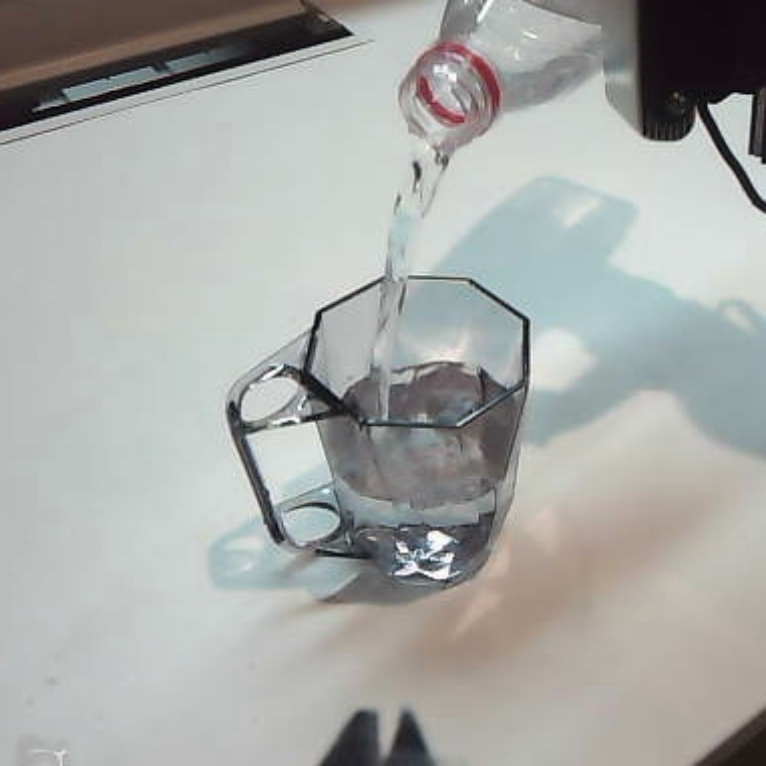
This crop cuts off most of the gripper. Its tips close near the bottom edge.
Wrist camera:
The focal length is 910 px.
In the eye-in-hand camera, how far vertically is the bottle from the gripper's approach line? Report lengths in centimeters. Use signs: + is up.
2.9
Give the depth of the bottle relative to the camera. Report lengths in centimeters.
31.6
Is the target, the bottle, left or right of where the fingers are?
right
